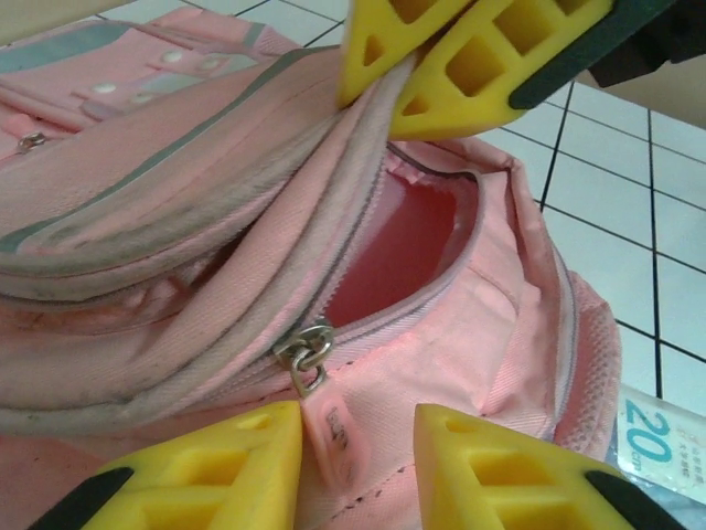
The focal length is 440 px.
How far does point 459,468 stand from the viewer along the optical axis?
66 mm

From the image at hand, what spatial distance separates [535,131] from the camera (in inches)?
18.36

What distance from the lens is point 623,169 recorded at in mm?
449

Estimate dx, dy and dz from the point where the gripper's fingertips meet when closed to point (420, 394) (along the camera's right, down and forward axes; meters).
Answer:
(0.017, -0.001, 0.021)

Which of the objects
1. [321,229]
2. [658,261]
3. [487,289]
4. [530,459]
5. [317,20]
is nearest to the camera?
[530,459]

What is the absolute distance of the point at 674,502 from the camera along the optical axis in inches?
9.06

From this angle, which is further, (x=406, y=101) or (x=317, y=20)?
(x=317, y=20)

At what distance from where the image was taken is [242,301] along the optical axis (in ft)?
0.292

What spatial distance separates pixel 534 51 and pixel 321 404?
3.51 inches

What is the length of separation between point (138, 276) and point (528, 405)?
12.2 centimetres

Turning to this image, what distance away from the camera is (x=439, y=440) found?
7.4 cm

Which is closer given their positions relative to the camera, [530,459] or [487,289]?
[530,459]

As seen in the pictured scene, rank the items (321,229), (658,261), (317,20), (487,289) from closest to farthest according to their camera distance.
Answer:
(321,229), (487,289), (658,261), (317,20)

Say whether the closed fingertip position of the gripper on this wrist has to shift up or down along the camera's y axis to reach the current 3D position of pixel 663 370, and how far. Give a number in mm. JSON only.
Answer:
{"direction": "down", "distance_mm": 35}

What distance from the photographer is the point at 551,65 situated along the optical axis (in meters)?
0.095

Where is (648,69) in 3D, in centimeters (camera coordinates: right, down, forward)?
(8.9, -6.0, 13.0)

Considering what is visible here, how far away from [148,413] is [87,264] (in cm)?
3.4

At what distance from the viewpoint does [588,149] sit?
18.18 inches

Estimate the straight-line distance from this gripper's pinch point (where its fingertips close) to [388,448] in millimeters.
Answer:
12

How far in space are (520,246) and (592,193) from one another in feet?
0.824

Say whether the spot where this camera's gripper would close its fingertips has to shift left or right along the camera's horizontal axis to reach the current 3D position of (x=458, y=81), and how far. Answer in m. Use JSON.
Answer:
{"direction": "right", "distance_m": 0.025}

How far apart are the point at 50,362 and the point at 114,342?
16 mm

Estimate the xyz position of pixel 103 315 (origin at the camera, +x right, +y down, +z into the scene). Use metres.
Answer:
(-0.057, 0.011, 0.100)

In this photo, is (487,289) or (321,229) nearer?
(321,229)

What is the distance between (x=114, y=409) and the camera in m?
0.090

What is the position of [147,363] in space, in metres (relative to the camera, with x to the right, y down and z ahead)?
(-0.041, 0.019, 0.088)

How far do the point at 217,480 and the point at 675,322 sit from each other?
360mm
